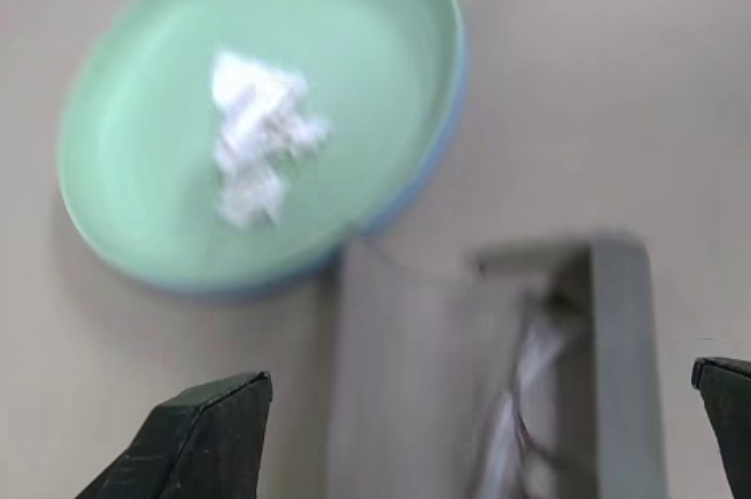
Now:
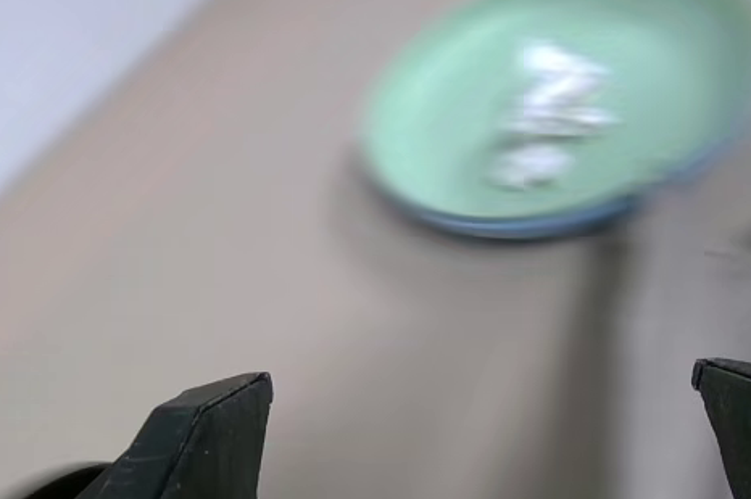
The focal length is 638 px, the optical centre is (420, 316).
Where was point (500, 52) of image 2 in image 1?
[211, 37]
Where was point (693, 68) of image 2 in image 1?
[405, 57]
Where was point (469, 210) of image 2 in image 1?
[192, 256]
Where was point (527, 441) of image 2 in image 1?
out of view
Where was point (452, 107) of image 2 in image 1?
[164, 118]
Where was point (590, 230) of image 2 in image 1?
[317, 265]
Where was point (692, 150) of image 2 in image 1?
[403, 167]
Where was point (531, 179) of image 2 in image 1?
[249, 214]
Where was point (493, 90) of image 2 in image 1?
[208, 92]
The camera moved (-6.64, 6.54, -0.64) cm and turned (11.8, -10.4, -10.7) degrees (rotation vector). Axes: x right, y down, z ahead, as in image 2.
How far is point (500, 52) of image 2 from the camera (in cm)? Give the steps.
Same point in image 1: (211, 37)
Lens distortion: small
With the camera's turn undone = (211, 37) rotated by (-11.8, 10.4, 10.7) degrees = (380, 169)
Parallax in x = 380 - 500 = -120 px
Pixels from centre = 380 - 420 = -40 px
Depth = (focal length × move right - pixels from centre × move ahead) / parallax = (638 × (-6.64) - (-40) × (-0.64)) / (-120) = (-4236.32 - 25.6) / (-120) = -4261.92 / (-120) = 35.5 cm
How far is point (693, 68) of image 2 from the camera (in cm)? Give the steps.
Same point in image 1: (405, 57)
Lens distortion: small
With the camera's turn undone = (405, 57) rotated by (-11.8, 10.4, 10.7) degrees = (554, 209)
Parallax in y = 209 - 68 = 141 px
Pixels from centre = 209 - 316 = -107 px
Depth = (focal length × move down - pixels from centre × move ahead) / parallax = (638 × 6.54 - (-107) × (-0.64)) / 141 = (4172.52 - 68.48) / 141 = 4104.04 / 141 = 29.1 cm
